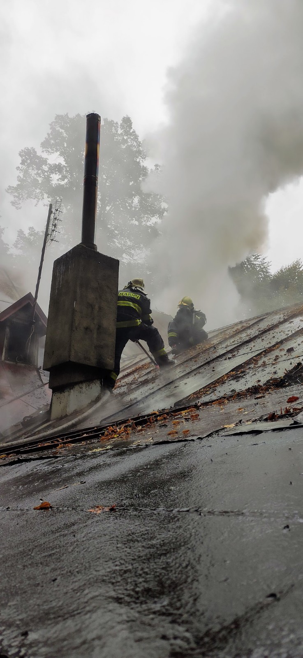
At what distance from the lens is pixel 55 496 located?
1805 mm

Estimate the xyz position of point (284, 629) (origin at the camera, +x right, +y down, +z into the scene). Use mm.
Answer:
(200, 453, 628)

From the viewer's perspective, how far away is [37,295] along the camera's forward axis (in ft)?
36.7

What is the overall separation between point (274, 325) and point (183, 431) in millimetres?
5037

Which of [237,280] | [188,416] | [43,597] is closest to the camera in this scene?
[43,597]

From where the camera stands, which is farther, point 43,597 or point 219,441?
point 219,441

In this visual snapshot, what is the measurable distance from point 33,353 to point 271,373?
8.15 meters

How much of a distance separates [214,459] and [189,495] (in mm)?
441

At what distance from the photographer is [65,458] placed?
9.18 ft

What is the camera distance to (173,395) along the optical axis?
4988 millimetres

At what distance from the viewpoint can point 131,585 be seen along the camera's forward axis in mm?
855

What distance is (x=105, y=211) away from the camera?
27.2 m

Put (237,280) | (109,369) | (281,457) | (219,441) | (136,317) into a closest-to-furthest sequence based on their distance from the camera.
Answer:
(281,457), (219,441), (109,369), (136,317), (237,280)

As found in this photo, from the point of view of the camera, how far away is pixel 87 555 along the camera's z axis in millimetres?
1066

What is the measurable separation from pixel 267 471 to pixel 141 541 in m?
0.54

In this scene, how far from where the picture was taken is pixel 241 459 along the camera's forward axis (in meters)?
1.65

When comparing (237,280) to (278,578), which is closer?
(278,578)

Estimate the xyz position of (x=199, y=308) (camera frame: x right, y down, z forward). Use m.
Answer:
(3.37, -1.47, 29.48)

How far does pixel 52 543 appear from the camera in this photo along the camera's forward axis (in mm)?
1229

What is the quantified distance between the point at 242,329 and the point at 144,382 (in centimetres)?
279

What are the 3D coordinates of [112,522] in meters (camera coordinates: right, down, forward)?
(-0.12, 0.59, 1.27)

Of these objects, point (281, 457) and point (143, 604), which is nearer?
point (143, 604)

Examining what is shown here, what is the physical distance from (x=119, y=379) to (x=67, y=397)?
271 cm
